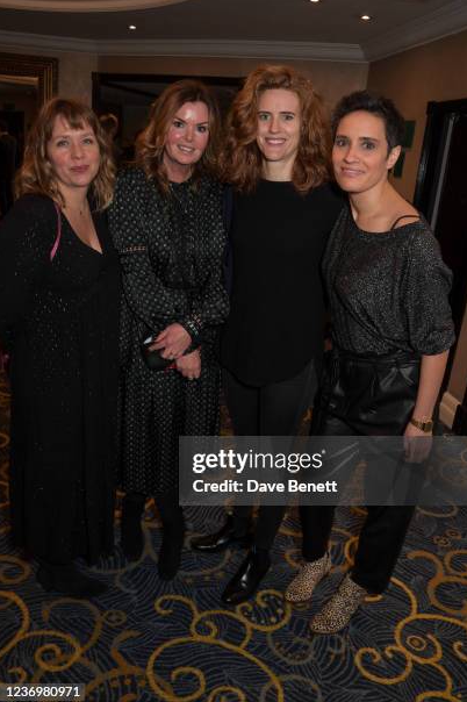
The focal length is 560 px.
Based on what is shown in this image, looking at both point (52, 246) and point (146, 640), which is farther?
point (146, 640)

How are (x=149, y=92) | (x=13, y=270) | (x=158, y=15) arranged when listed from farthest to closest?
(x=149, y=92) > (x=158, y=15) > (x=13, y=270)

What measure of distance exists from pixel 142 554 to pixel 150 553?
36 mm

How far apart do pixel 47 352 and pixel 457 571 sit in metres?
1.96

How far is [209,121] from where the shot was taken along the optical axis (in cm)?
181

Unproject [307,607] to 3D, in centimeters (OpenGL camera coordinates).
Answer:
(29, -100, -216)

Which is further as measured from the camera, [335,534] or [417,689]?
[335,534]

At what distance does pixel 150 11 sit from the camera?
5.17 meters

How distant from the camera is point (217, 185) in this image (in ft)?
6.28

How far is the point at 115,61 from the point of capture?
23.2 feet

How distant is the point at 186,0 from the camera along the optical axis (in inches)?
185

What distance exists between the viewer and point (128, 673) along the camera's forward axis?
1821mm

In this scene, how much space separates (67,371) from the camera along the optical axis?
179cm

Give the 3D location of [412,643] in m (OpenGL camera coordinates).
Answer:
(0.66, -1.07, -2.03)

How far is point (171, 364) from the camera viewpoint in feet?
6.39

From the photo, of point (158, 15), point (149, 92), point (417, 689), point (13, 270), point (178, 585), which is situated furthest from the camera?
point (149, 92)

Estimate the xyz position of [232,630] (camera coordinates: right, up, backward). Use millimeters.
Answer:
(-2, -1016, -2021)

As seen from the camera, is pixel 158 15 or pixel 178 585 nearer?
pixel 178 585

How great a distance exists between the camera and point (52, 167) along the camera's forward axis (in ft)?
5.54

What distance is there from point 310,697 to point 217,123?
1895 millimetres

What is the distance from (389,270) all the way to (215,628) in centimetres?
141

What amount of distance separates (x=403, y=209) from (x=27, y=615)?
189 centimetres

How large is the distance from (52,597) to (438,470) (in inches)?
89.4
